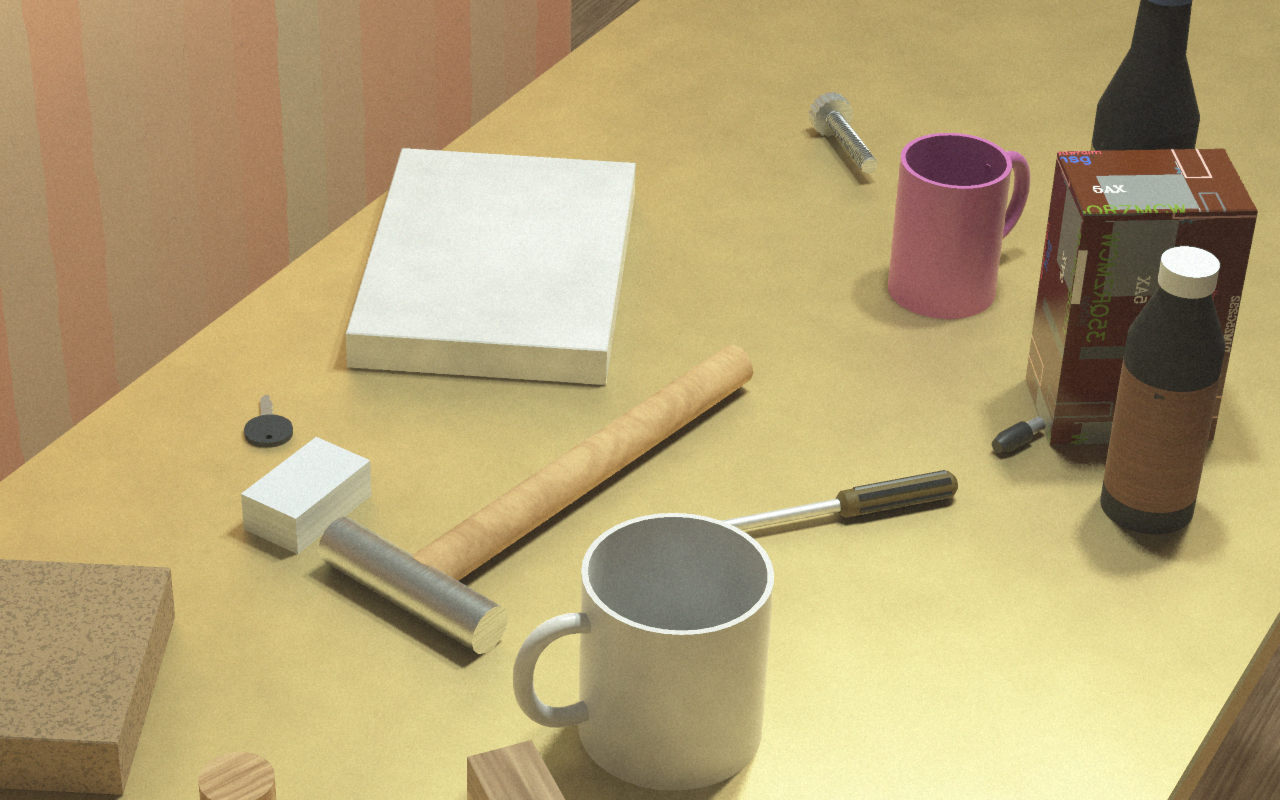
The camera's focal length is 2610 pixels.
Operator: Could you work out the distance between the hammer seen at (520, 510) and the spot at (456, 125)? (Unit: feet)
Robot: The direct distance between the hammer seen at (520, 510) and the spot at (456, 125) works out to 2.9 ft.
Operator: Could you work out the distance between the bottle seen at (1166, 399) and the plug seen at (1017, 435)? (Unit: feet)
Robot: The direct distance between the bottle seen at (1166, 399) and the plug seen at (1017, 435) works out to 0.4 ft.
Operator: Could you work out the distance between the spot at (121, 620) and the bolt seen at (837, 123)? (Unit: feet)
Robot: The direct distance between the spot at (121, 620) and the bolt seen at (837, 123) works out to 2.2 ft.
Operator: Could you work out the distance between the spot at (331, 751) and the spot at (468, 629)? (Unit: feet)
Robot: The direct distance between the spot at (331, 751) and the spot at (468, 629) works out to 0.3 ft.
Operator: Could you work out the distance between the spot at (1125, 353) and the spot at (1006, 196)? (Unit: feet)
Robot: The direct distance between the spot at (1125, 353) and the spot at (1006, 196) works out to 0.7 ft.
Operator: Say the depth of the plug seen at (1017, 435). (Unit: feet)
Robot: Looking through the camera, the plug seen at (1017, 435) is about 4.8 ft away.
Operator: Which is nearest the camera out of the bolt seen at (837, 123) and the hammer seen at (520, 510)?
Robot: When the bolt seen at (837, 123) and the hammer seen at (520, 510) are compared by distance to the camera, the closer is the hammer.
